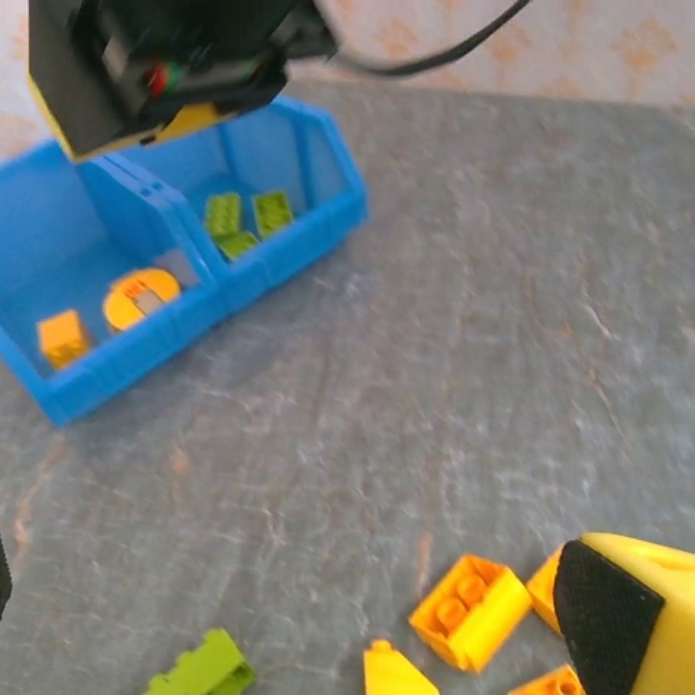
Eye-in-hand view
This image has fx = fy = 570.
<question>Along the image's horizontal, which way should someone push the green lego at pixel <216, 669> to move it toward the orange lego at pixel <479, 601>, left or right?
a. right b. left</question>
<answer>a.</answer>
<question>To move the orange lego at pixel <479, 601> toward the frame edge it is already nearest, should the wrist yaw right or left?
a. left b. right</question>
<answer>a.</answer>
